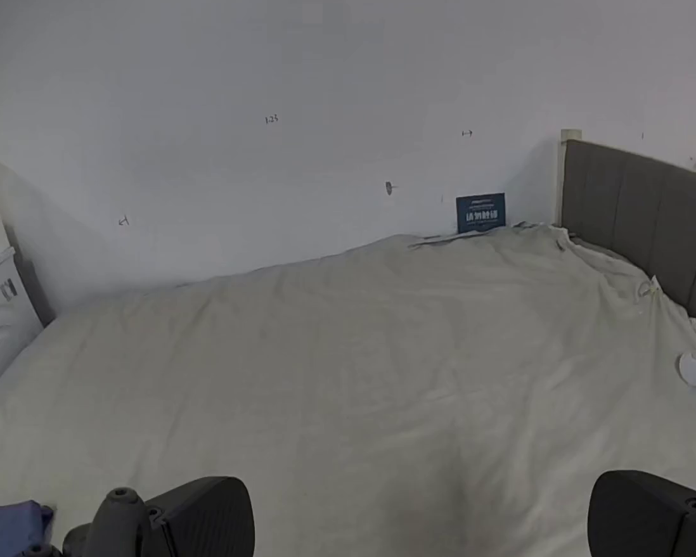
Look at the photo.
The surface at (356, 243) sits 49 in from the camera.
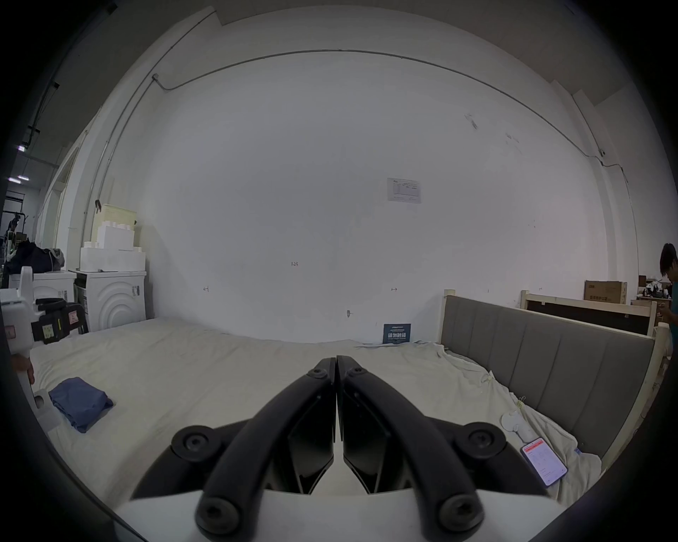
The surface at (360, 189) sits 47 in from the camera.
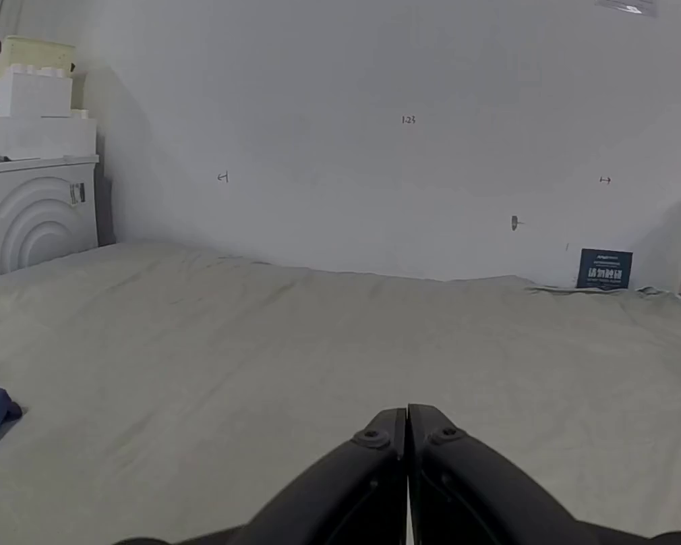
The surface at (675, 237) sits 35 in from the camera.
